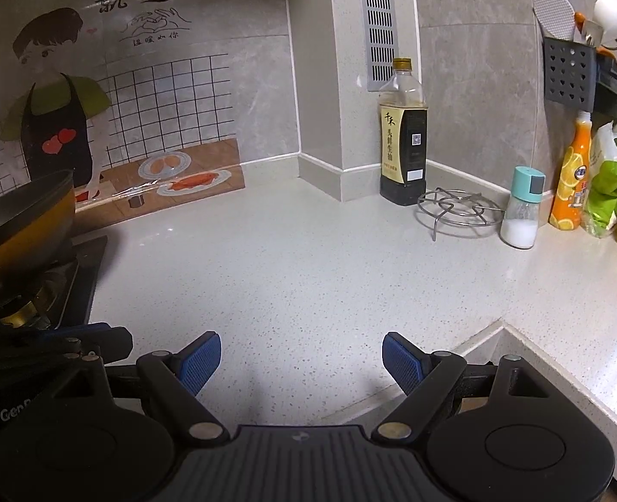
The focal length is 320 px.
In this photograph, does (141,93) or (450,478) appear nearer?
(450,478)

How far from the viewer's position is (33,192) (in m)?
0.375

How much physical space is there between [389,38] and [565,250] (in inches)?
19.52

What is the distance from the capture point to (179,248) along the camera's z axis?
48.8 centimetres

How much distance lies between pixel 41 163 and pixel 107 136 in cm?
16.8

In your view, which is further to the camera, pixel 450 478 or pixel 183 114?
pixel 183 114

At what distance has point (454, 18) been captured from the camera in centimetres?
42.2

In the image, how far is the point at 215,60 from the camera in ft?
1.876

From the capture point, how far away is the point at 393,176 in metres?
0.569

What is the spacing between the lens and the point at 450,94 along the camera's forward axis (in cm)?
51.6

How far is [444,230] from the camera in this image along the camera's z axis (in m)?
0.482

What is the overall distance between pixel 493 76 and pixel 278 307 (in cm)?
50.5

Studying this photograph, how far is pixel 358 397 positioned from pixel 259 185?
584 millimetres

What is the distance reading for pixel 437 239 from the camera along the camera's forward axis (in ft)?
1.509

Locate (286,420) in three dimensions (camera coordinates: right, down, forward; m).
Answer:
(-0.017, 0.132, 0.225)

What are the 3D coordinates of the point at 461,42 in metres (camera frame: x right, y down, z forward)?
(0.281, -0.380, 0.438)

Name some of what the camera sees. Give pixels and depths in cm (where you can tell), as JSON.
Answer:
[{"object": "wok", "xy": [9, 228]}, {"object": "gas stove", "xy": [78, 279], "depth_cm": 41.2}, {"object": "soy sauce bottle", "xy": [404, 133], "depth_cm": 50.6}, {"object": "green bag", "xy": [610, 185]}]

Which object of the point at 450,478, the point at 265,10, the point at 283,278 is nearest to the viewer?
the point at 450,478
